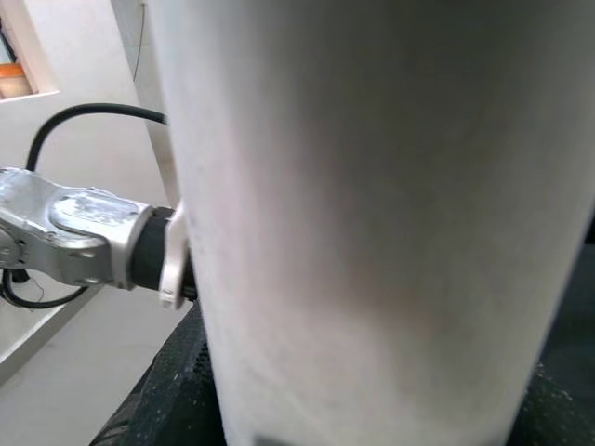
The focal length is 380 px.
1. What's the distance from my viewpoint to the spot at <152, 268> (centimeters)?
24 centimetres.
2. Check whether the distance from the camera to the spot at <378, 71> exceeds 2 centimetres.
Yes.
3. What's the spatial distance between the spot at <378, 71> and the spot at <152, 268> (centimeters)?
23 centimetres.
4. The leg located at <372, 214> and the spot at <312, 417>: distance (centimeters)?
4 centimetres.
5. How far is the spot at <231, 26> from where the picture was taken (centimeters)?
4 centimetres.
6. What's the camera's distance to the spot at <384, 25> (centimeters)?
4 centimetres.
